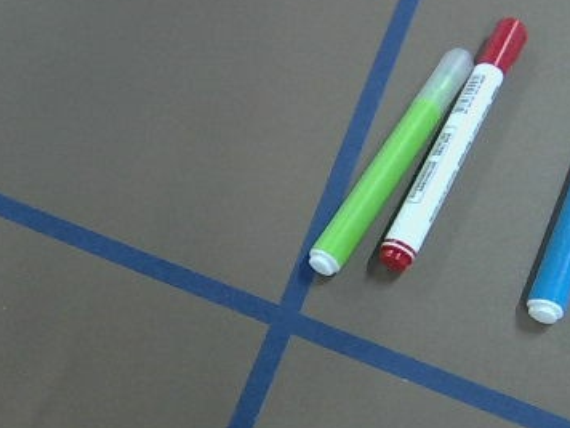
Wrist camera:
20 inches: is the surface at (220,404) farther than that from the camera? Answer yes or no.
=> No
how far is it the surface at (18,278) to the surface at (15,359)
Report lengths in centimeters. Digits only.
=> 3.8
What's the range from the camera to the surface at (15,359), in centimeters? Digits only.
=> 31.6
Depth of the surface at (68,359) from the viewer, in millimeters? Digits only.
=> 317
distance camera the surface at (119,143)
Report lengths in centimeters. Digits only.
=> 36.0
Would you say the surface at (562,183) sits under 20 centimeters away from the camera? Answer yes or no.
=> No
